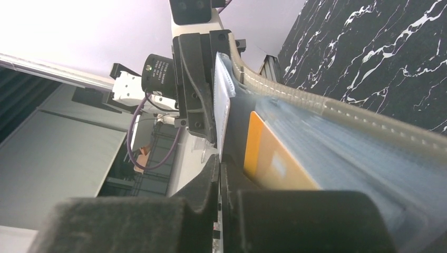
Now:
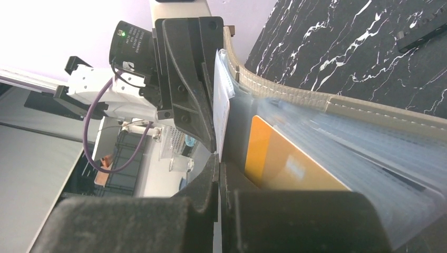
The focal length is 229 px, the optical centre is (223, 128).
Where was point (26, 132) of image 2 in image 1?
[76, 121]
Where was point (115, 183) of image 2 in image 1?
[152, 171]
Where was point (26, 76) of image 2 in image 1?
[71, 73]
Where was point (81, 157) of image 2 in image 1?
[122, 145]
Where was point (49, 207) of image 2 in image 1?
[96, 190]
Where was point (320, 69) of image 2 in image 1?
[363, 61]
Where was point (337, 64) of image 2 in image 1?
[384, 55]
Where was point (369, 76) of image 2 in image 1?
[426, 70]
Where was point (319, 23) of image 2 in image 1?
[364, 7]
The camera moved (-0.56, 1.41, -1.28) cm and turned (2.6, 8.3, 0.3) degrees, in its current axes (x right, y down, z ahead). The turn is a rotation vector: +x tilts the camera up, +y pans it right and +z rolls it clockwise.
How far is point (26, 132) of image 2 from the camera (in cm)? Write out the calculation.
Same point in image 1: (76, 121)
Lens distortion: small
Corrected for the turn = (76, 121) rotated by (-2.6, -8.3, -0.3) degrees = (24, 132)
Disparity in x = 24 - 26 = -2 px, too small to triangulate
Depth ≈ 276.6 cm
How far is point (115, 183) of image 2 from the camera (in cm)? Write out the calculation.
Same point in image 1: (152, 171)
Lens distortion: small
Corrected for the turn = (152, 171) rotated by (-2.6, -8.3, -0.3) degrees = (113, 185)
Disparity in x = 113 - 115 = -2 px, too small to triangulate
Depth ≈ 245.2 cm
